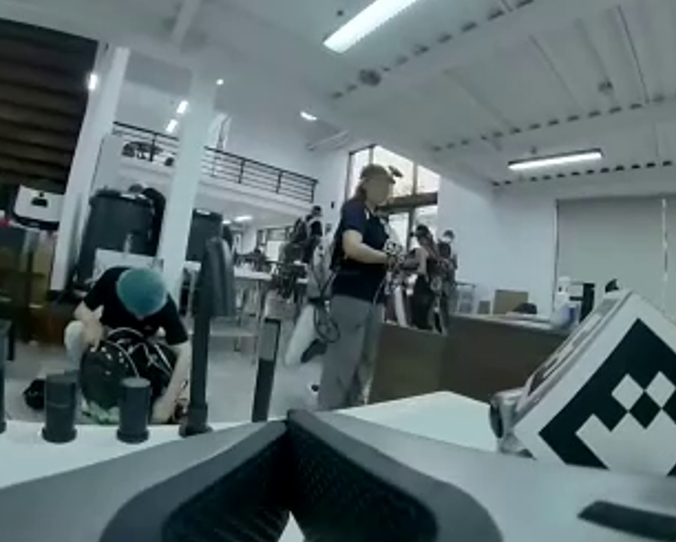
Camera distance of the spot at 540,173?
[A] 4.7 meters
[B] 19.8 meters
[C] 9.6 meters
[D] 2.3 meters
A
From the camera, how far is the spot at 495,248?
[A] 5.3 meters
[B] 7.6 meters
A
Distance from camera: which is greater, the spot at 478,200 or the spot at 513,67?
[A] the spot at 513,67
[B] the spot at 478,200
B
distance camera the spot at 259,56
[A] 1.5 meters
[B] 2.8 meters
B
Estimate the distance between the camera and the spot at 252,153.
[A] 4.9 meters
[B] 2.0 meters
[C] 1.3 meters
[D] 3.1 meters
A
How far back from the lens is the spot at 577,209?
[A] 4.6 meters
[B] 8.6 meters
A
